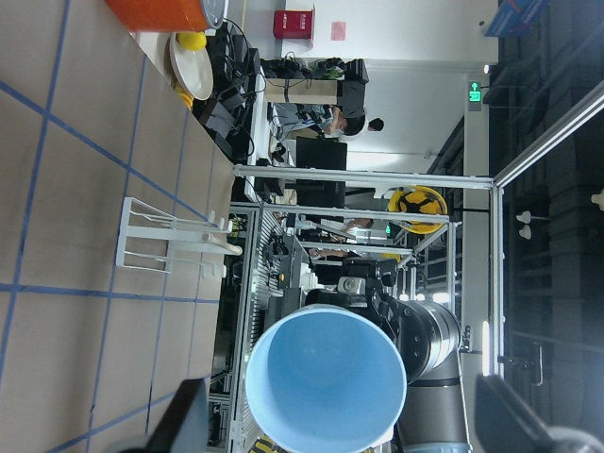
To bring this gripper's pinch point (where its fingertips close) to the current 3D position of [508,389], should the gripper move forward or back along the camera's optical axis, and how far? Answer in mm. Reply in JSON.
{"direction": "back", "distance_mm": 28}

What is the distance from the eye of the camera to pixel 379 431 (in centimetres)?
28.1

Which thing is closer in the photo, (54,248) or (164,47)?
(54,248)

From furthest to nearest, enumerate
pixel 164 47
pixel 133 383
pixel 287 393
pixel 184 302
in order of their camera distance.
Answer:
pixel 184 302 > pixel 164 47 > pixel 133 383 > pixel 287 393

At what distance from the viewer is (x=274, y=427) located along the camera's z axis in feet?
0.910

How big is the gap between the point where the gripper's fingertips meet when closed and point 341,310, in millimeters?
137

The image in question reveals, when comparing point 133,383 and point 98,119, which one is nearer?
point 98,119

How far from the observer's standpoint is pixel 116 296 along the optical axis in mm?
828

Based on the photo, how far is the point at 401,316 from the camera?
367 millimetres

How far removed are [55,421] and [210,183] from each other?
0.799 metres

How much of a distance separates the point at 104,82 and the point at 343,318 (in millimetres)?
643

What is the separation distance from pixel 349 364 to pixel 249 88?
4.238ft

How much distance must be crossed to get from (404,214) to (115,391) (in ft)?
4.954

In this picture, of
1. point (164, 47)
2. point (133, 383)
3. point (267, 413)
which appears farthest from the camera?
point (164, 47)

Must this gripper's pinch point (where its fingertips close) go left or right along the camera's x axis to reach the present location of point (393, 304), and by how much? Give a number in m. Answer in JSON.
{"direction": "right", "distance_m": 0.060}

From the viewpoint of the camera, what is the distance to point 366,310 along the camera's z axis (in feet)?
1.069

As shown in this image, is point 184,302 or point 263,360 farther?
point 184,302

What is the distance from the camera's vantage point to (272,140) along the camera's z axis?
2.620 metres

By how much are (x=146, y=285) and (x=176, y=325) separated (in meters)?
0.221

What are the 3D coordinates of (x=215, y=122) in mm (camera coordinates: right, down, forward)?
(-274, -327, 1347)

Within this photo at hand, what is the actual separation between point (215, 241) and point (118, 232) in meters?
0.179

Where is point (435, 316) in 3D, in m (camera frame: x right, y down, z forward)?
(0.127, 0.085, 0.424)

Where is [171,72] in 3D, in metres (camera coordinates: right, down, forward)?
(-0.339, -0.397, 1.113)

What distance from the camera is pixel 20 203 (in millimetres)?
570

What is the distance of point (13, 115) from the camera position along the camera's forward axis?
54.8cm

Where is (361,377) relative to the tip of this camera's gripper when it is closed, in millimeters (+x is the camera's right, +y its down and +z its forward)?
(29, 50, 155)

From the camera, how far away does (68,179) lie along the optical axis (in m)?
0.665
